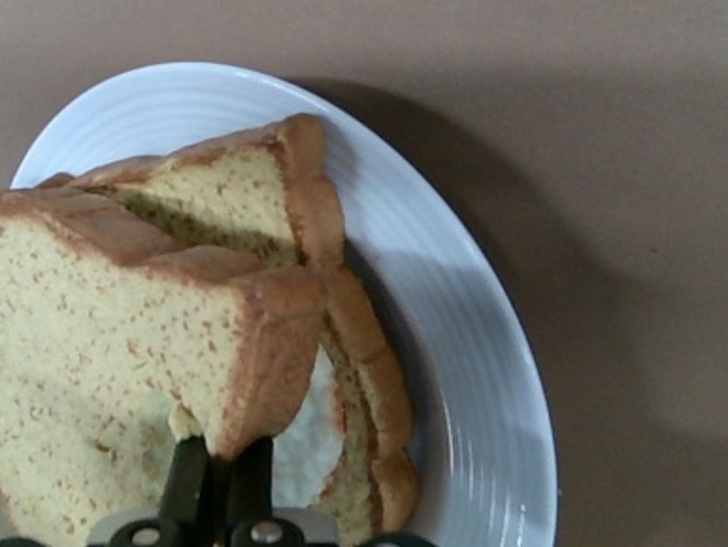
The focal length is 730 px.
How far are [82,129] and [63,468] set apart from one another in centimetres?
11.4

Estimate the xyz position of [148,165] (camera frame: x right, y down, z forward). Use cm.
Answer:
(-6.4, -3.2, 20.8)

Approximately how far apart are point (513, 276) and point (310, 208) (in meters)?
0.064

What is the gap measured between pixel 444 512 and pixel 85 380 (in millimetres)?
106

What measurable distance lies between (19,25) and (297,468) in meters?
0.211

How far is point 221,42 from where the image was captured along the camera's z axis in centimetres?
23.7

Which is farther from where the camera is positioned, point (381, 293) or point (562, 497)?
point (562, 497)

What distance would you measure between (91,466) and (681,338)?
0.489 feet

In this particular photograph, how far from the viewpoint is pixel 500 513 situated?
0.201 metres

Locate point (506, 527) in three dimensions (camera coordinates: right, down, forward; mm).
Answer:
(36, 65, 201)

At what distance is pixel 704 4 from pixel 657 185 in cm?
4.4

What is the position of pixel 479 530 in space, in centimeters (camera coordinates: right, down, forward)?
(3.0, 6.8, 20.7)

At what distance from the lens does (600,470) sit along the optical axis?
217 millimetres

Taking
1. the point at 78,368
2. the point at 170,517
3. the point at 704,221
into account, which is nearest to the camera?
the point at 170,517

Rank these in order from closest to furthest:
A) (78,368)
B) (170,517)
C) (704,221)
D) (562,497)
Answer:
(170,517)
(78,368)
(704,221)
(562,497)

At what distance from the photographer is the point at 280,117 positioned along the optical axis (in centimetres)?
19.5

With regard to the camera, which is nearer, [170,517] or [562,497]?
[170,517]

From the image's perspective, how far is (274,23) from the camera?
226 millimetres

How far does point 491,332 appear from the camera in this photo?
0.605ft

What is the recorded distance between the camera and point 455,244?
0.598ft

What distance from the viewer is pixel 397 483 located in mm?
211

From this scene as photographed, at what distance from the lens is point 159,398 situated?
15.0 centimetres

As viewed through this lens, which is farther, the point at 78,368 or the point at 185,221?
the point at 185,221
